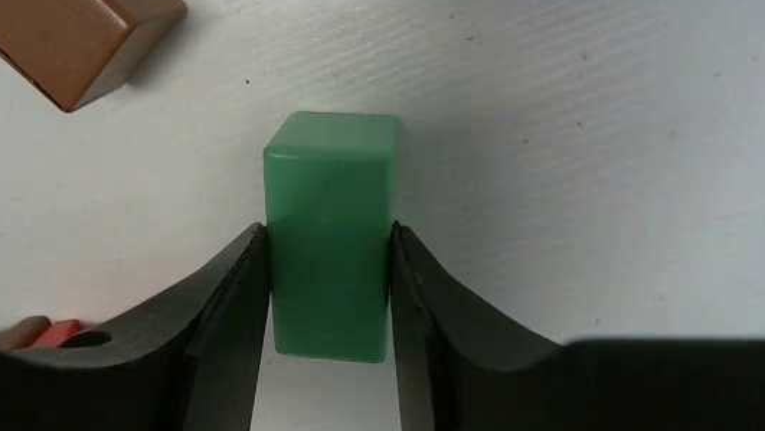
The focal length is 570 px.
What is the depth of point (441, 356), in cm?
7.2
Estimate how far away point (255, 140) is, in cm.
15.8
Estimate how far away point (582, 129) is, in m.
0.146
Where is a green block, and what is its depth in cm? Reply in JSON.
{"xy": [329, 162], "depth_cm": 12.7}
